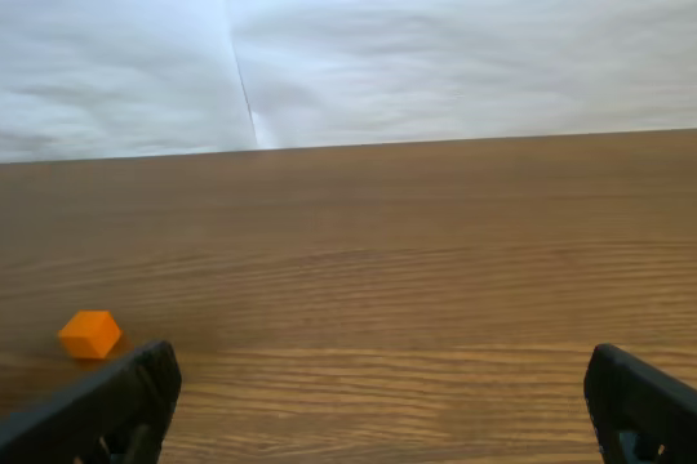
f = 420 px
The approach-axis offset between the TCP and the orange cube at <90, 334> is 7 inches.
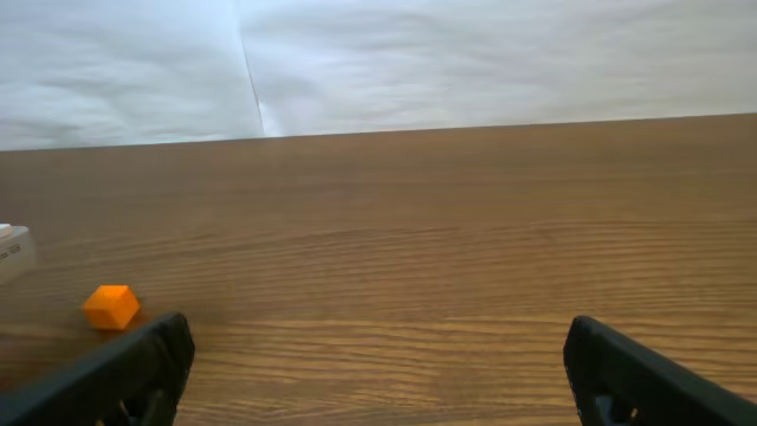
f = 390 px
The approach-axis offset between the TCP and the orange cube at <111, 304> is 7 inches.
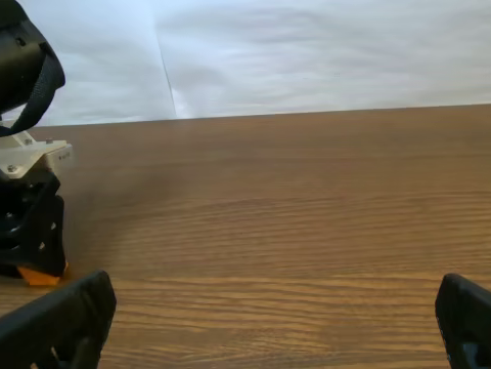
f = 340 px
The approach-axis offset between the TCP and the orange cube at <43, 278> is 6 inches.
